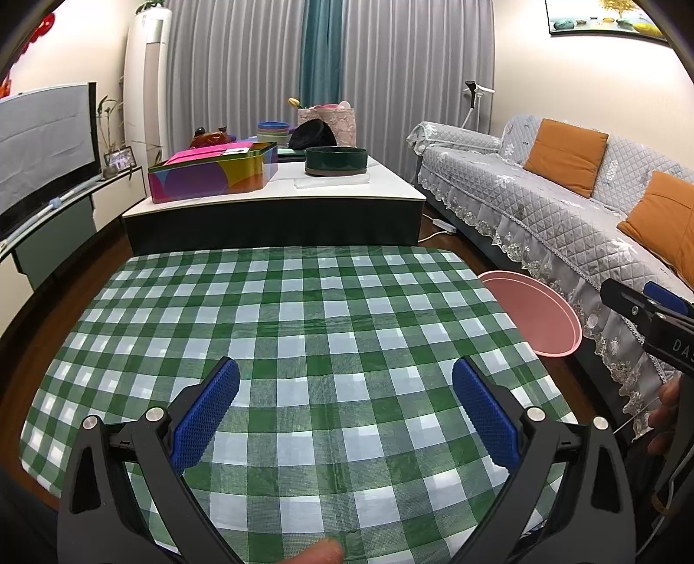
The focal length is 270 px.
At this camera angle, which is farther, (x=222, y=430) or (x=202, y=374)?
(x=202, y=374)

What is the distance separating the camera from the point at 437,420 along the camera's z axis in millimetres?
215

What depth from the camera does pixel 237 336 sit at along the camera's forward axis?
0.292 m

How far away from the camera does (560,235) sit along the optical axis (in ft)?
1.989

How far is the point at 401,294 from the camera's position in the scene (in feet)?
1.221

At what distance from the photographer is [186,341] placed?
10.87 inches

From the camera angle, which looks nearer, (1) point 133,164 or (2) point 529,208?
(2) point 529,208

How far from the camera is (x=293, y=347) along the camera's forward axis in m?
0.286

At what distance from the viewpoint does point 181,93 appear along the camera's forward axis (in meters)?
1.499

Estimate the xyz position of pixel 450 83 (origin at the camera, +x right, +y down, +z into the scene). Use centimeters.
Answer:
(91.9, -177.3, 174.5)

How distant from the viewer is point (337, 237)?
46.6 centimetres

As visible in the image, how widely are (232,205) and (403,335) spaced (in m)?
0.339

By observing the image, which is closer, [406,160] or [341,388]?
[341,388]

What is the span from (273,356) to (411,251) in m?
0.316

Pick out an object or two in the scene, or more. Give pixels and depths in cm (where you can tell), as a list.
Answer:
- dark round box [336, 161]: 51.3 cm
- coffee table [278, 204]: 41.9 cm
- cloth [304, 330]: 30.8 cm
- TV [44, 148]
- colourful tin [213, 174]: 40.4 cm

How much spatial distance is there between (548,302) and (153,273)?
79.3 cm

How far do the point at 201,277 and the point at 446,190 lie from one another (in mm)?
1324

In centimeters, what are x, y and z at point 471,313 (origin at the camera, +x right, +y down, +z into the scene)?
(17.2, 4.2, 34.1)
